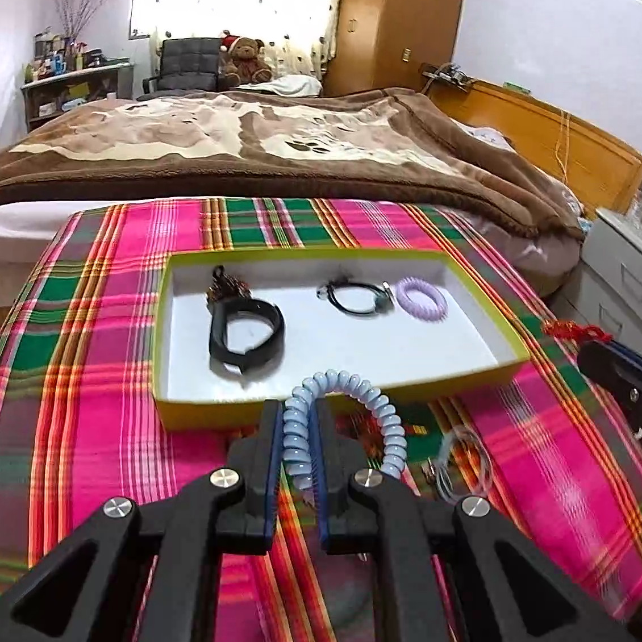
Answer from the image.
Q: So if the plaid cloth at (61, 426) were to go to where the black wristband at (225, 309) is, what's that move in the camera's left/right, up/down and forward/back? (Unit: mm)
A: Right 99 mm / up 77 mm / forward 77 mm.
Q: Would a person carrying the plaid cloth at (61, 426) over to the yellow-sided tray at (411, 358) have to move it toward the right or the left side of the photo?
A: Right.
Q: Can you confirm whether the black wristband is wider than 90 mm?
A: No.
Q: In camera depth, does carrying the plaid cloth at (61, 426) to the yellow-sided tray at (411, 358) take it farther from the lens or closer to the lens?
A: Farther.
